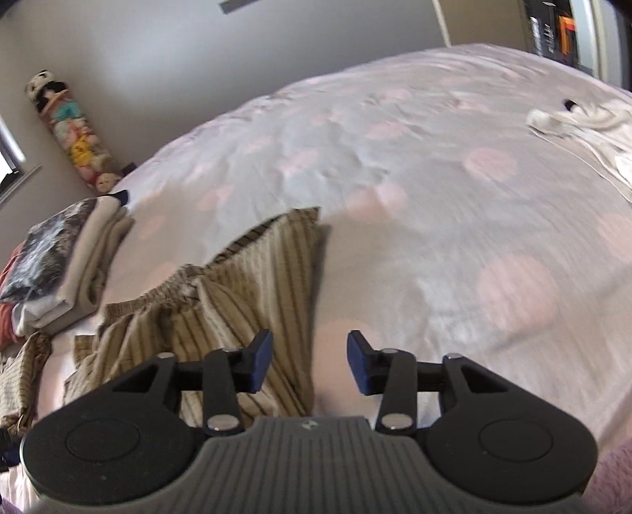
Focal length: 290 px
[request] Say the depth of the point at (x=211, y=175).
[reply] 21.9 inches
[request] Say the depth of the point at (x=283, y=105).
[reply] 29.6 inches
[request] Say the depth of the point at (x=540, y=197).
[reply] 8.9 inches
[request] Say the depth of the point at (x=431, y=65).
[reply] 24.9 inches
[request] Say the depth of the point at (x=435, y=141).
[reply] 13.8 inches
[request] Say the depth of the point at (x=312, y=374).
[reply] 8.2 inches
